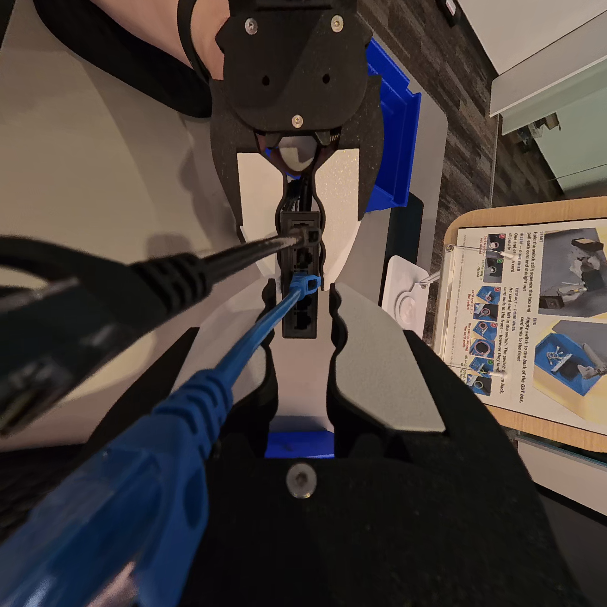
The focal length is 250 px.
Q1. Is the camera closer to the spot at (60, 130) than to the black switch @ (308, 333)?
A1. No.

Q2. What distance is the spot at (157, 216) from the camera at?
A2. 0.313 m from the camera.

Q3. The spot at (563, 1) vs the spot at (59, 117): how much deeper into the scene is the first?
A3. The gap is 1.745 m.

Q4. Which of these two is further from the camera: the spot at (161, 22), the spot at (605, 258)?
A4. The spot at (605, 258), I'd say.

